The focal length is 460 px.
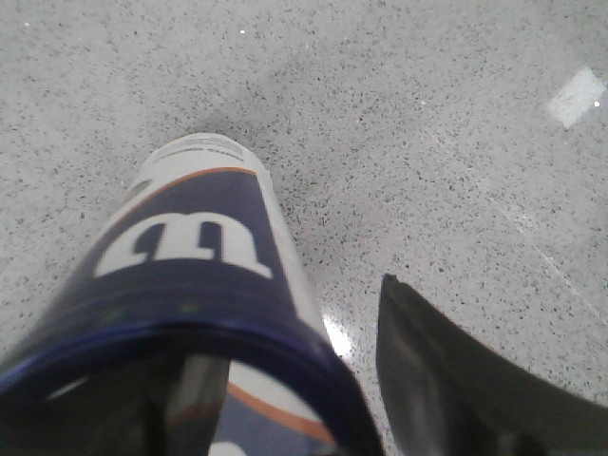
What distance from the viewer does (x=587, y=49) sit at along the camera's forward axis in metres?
0.357

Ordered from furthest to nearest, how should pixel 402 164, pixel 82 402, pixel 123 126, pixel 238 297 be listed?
pixel 402 164
pixel 123 126
pixel 238 297
pixel 82 402

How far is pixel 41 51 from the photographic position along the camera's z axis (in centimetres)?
29.3

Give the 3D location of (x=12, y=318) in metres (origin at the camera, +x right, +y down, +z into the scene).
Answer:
(-0.163, 0.062, 0.262)

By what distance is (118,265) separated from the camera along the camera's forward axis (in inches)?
3.87

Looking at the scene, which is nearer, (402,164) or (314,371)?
(314,371)

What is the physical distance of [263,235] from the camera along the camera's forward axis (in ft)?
0.402

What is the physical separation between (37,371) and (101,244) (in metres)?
0.047

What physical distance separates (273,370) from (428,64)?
297mm

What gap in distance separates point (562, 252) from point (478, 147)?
0.301ft

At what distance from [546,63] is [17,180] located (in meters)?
0.367

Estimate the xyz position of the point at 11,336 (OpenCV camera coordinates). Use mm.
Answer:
(-163, 72, 261)

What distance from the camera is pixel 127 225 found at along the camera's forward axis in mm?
125

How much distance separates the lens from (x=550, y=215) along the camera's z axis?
32.6cm

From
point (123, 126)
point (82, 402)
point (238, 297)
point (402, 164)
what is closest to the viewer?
point (82, 402)

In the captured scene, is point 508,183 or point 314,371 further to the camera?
point 508,183

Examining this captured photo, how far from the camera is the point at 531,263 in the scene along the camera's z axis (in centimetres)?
31.7

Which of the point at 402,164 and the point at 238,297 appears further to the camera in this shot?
the point at 402,164

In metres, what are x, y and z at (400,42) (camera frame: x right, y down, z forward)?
(0.068, -0.117, 0.334)

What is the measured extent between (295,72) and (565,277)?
0.230 m

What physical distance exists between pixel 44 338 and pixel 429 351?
0.223 ft

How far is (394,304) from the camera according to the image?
106 mm

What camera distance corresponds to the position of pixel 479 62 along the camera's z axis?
0.340 meters
